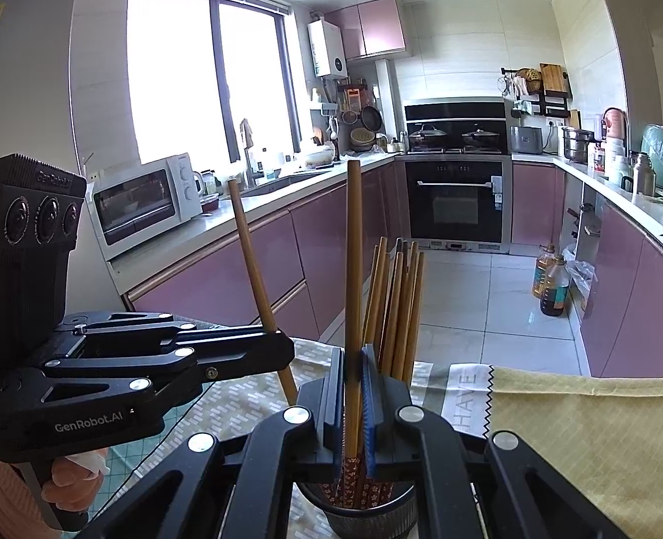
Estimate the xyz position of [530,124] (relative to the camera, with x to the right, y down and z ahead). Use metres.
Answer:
(1.615, -1.220, 1.918)

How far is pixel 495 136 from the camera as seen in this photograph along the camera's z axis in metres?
1.91

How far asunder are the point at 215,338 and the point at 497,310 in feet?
5.61

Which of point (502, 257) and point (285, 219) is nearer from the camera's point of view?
point (285, 219)

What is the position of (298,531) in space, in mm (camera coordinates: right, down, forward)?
(-31, 212, 180)

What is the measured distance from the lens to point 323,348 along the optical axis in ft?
1.27

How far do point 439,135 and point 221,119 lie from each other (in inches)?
62.09

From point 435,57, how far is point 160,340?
9.444 ft

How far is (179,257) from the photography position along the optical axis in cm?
75.1

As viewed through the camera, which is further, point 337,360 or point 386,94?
point 386,94

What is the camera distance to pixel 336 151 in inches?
92.12

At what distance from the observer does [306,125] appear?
2.18 metres

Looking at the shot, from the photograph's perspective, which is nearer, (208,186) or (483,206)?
(208,186)

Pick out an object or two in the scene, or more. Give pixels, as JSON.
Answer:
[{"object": "black mesh utensil holder", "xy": [370, 517]}]

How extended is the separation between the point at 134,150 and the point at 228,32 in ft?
3.72

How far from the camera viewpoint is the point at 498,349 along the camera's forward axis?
4.086ft

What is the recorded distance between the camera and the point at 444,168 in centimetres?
204.0

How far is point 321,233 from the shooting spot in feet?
4.56
